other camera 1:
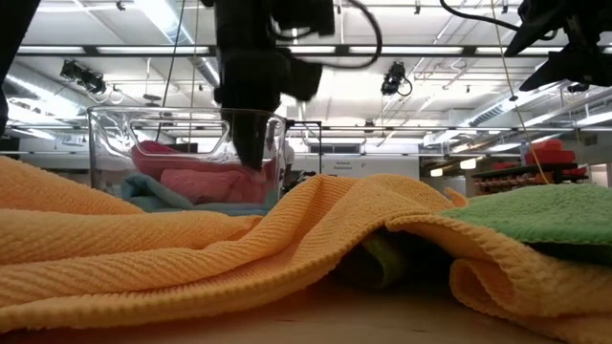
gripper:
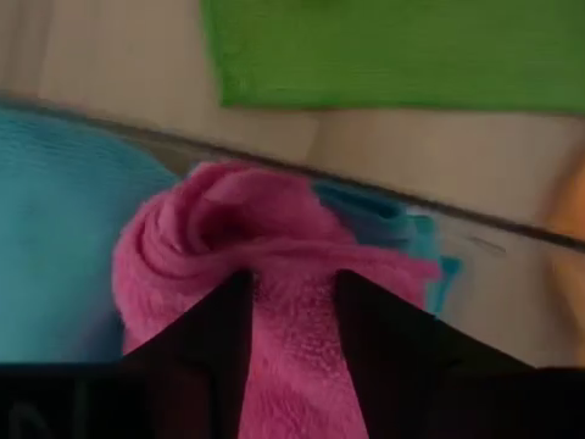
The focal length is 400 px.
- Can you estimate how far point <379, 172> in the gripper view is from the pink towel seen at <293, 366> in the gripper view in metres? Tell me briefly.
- About 0.083 meters, straight-line.
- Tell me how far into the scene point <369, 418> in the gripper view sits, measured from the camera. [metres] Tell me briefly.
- Roughly 0.082 meters.
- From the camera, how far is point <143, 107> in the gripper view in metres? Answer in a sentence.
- It's roughly 0.149 meters from the lens.
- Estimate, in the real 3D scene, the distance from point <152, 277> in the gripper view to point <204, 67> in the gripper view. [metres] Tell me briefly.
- 0.081 meters
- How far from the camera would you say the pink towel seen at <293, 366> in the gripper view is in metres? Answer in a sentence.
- The pink towel seen at <293, 366> in the gripper view sits about 0.125 meters away.
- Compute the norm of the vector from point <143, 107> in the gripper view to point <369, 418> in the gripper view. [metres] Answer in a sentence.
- It's about 0.131 meters.
